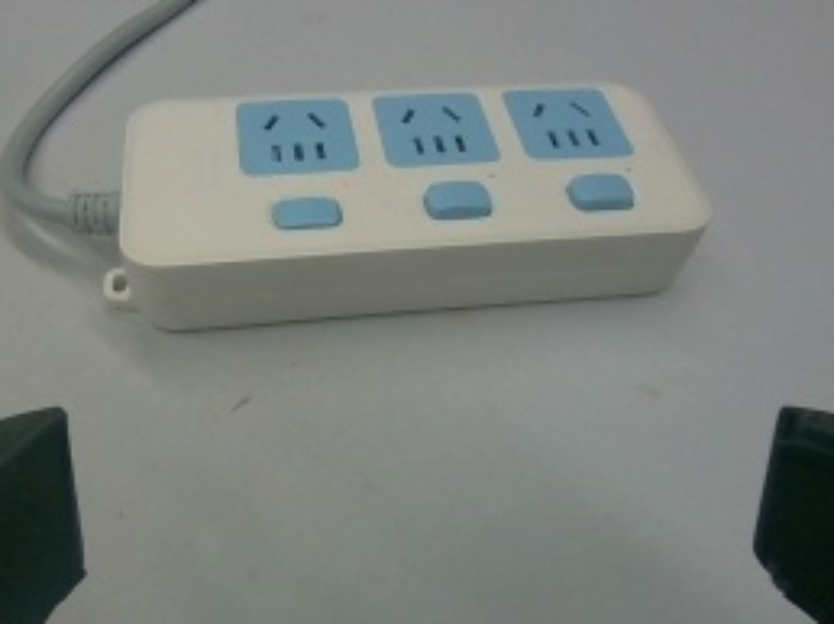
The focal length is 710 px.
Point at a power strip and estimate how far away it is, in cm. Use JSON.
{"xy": [363, 202], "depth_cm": 19.5}
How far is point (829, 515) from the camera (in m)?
0.079
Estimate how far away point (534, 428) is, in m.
0.190
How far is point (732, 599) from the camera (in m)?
0.165
